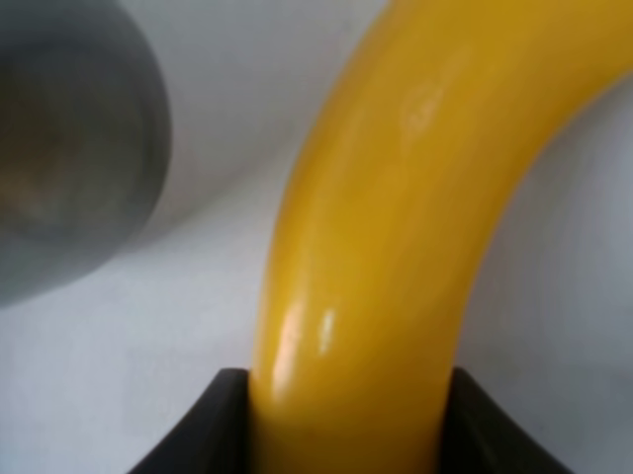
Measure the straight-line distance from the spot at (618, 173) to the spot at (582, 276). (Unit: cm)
As the crow flies, the spot at (618, 173) to the spot at (582, 276) is 2cm.
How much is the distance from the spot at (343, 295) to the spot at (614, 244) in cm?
The estimated distance from the spot at (614, 244) to the spot at (343, 295) is 7cm.
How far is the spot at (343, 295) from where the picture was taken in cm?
The range from the camera to the spot at (343, 295) is 9cm.
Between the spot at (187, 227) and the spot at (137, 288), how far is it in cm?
The straight-line distance between the spot at (137, 288) and the spot at (187, 227) is 2cm.
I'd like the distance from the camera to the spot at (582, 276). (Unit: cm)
The spot at (582, 276) is at a depth of 12cm.
